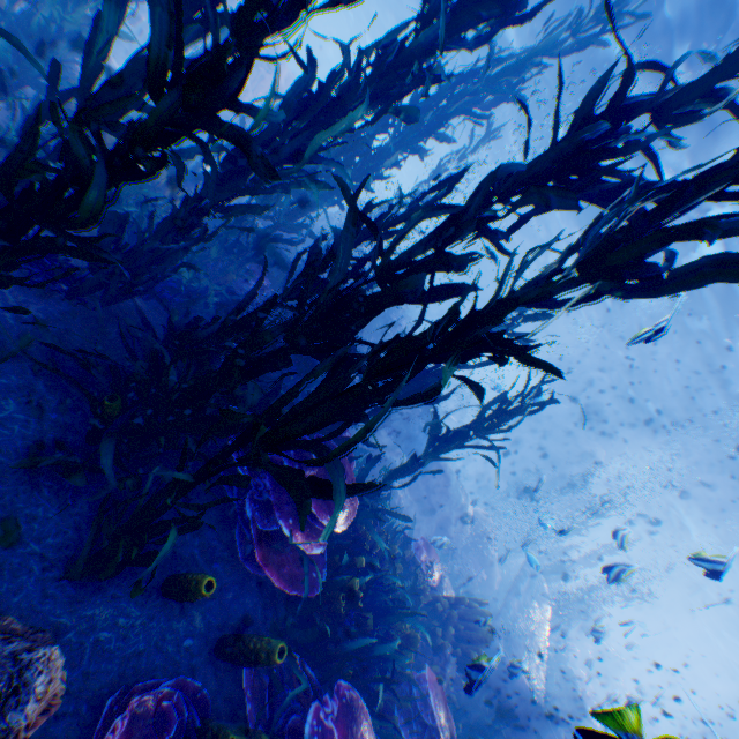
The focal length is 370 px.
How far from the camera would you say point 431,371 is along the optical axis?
5.07 metres

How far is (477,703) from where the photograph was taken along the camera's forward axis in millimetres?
8352

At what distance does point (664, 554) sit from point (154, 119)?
50.8 meters

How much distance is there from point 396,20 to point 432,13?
31.8 m

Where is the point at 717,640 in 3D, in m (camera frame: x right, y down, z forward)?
(34.04, 26.47, 36.12)

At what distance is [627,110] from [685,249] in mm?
14450

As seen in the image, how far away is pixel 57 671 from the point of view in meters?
1.67

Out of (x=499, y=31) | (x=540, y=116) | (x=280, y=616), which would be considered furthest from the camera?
(x=540, y=116)

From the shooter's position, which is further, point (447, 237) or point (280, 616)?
point (280, 616)

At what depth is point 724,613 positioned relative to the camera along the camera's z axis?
2997 centimetres

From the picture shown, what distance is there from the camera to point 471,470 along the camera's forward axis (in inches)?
1309

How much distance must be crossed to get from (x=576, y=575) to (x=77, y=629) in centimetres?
1264

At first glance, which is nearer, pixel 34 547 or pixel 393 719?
pixel 34 547

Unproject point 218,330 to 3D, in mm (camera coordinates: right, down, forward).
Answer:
(-1419, -364, 3479)

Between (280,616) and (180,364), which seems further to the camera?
(280,616)

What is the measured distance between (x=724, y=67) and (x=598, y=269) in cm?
149

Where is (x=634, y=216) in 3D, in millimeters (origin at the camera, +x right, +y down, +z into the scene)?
(1869, -1079, 2605)

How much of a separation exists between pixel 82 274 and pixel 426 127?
237 inches

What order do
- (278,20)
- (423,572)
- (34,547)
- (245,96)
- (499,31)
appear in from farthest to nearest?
(245,96)
(423,572)
(499,31)
(34,547)
(278,20)

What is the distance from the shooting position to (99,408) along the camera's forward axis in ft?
9.03

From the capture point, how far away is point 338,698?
10.7 feet

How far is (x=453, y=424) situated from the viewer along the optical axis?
147 feet

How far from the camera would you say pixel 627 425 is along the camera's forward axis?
27.2 meters
